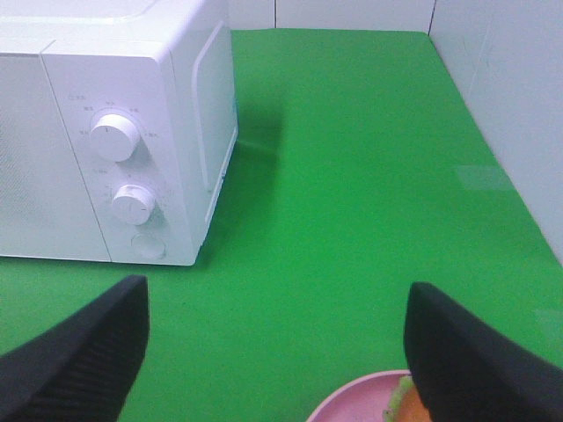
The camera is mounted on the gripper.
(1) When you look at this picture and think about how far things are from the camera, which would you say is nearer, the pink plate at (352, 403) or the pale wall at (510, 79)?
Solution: That would be the pink plate.
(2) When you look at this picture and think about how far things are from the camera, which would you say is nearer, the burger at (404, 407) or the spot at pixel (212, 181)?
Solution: That would be the burger at (404, 407).
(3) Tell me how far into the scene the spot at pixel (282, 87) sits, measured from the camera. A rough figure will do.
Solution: Estimated at 82 centimetres.
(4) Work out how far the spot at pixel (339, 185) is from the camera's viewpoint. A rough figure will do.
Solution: Its depth is about 60 centimetres.
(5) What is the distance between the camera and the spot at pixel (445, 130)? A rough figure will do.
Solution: The camera is 71 centimetres from the spot at pixel (445, 130).
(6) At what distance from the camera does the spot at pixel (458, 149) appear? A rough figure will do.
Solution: It's about 67 centimetres away.
